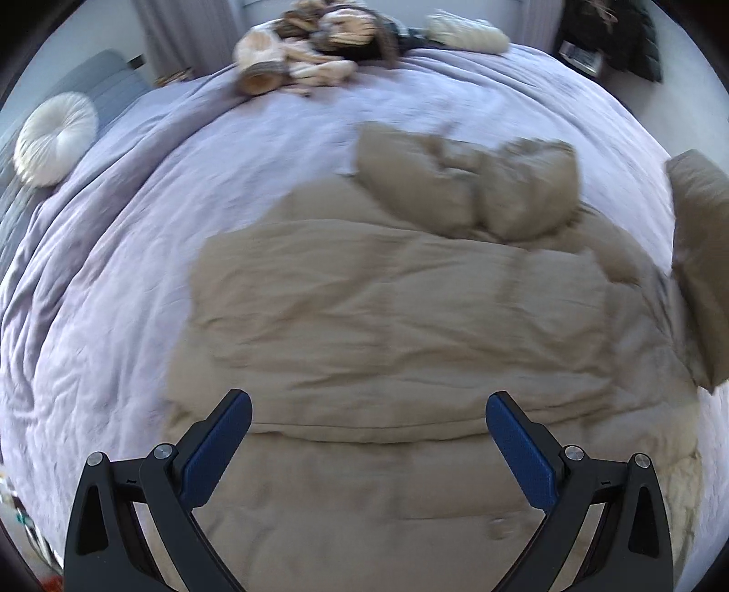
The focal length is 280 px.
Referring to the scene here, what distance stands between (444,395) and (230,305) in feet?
0.55

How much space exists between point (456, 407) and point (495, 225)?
151 mm

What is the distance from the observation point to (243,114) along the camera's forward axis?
0.43 metres

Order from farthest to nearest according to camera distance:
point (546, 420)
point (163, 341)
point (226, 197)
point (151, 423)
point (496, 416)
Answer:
point (226, 197)
point (163, 341)
point (151, 423)
point (546, 420)
point (496, 416)

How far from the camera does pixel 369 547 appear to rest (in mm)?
124

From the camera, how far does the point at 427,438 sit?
15.8 cm

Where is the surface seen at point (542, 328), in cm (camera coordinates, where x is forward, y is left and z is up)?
(17.0, -12.3, -1.2)

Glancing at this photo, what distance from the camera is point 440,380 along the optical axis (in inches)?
6.65

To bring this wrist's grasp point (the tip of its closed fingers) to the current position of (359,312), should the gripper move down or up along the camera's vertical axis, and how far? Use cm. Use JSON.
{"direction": "up", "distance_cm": 3.3}

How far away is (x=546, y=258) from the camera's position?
19.0 centimetres

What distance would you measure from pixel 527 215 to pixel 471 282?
0.09m

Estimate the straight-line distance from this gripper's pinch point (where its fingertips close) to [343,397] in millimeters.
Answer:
49

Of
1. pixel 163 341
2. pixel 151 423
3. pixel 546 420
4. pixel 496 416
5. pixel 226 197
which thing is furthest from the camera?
pixel 226 197

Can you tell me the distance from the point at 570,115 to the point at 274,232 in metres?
0.62

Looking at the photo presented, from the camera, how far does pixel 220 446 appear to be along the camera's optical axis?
0.08 m

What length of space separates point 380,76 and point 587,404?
0.64m

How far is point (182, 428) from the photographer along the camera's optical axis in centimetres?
17.0

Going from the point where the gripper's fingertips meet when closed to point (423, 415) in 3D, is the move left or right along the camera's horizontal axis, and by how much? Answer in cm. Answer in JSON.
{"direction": "right", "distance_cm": 3.5}

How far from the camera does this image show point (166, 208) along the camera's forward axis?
325mm

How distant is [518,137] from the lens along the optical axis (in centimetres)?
32.0

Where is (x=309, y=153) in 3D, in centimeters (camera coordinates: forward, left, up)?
(32.3, 7.6, 20.7)

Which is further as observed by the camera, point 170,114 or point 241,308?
point 170,114

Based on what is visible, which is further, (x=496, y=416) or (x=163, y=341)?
(x=163, y=341)

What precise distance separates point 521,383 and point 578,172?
0.22 metres

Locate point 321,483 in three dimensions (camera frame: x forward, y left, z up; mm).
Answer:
(149, 28, -107)

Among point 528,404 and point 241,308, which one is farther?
point 241,308

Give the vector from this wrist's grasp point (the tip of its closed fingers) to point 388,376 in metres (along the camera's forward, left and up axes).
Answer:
(0.043, -0.014, -0.007)
